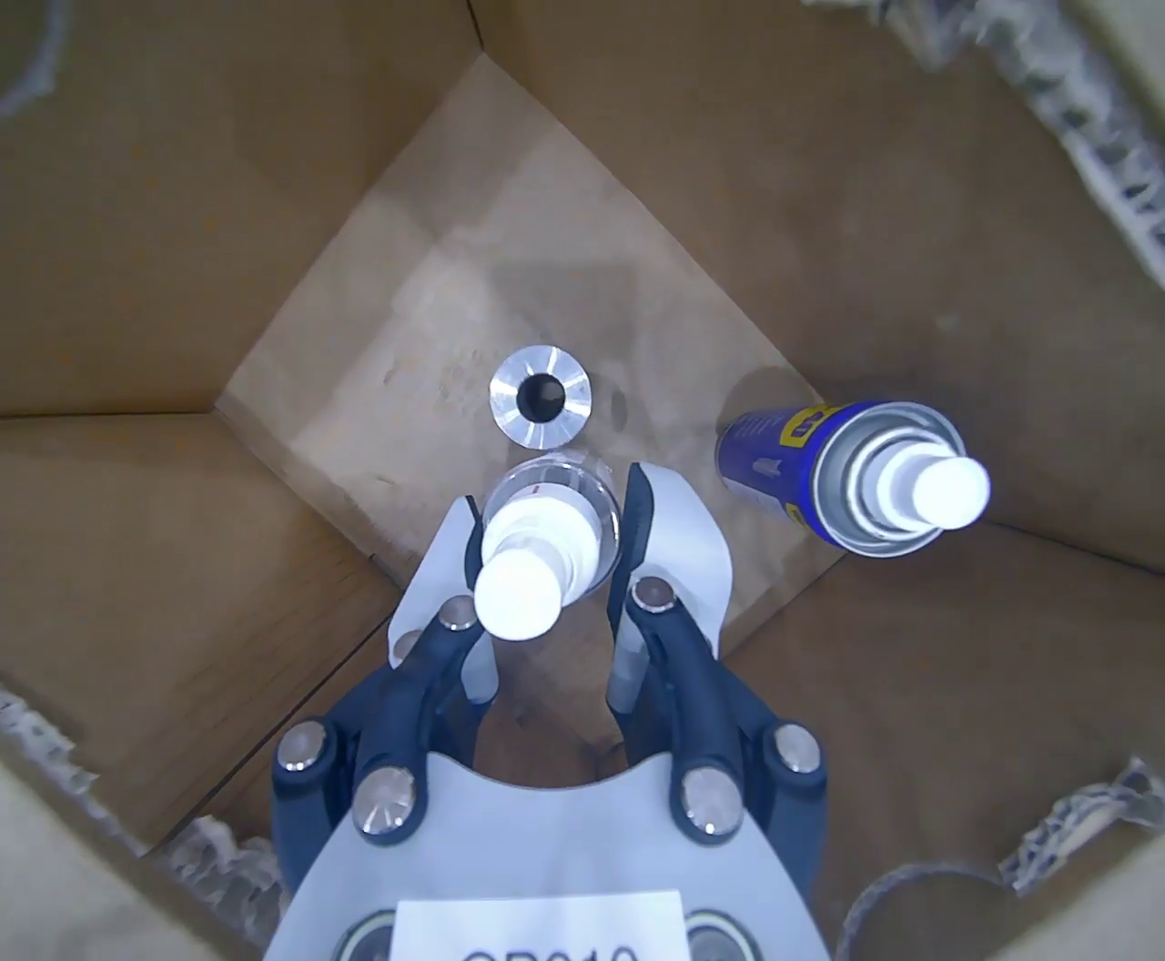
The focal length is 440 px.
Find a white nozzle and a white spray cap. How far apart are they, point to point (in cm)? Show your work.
White nozzle: at (874, 492), depth: about 11.1 cm
White spray cap: at (537, 547), depth: about 8.0 cm
Difference across the image: about 8.6 cm
Depth difference = 11.1 - 8.0 = 3.1 cm
Distance = sqrt(difference across the image^2 + depth difference^2) = sqrt(8.6^2 + 3.1^2) = 9.1 cm
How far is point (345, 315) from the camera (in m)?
0.213
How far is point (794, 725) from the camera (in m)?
0.072
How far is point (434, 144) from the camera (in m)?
0.195
